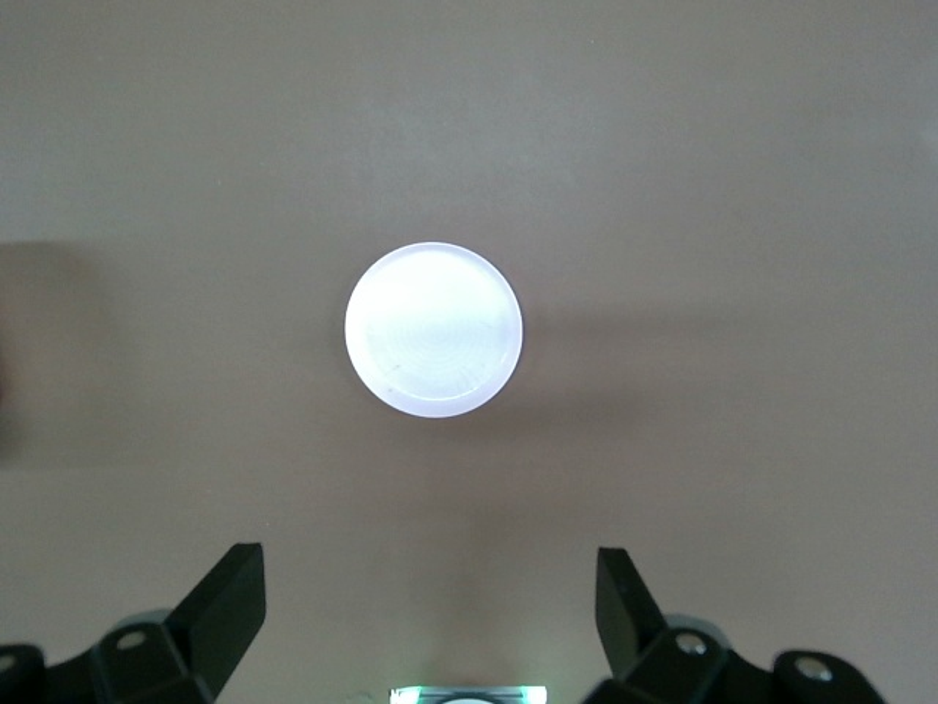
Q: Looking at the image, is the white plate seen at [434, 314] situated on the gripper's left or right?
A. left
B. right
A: A
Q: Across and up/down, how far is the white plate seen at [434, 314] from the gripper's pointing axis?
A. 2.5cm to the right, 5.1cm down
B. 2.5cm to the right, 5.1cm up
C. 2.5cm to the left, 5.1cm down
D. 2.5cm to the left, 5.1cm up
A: D
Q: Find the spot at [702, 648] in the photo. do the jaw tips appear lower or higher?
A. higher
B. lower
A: A
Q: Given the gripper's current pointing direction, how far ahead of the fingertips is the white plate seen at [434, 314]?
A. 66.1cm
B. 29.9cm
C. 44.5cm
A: C
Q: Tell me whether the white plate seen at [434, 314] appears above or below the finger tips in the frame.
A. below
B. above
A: B
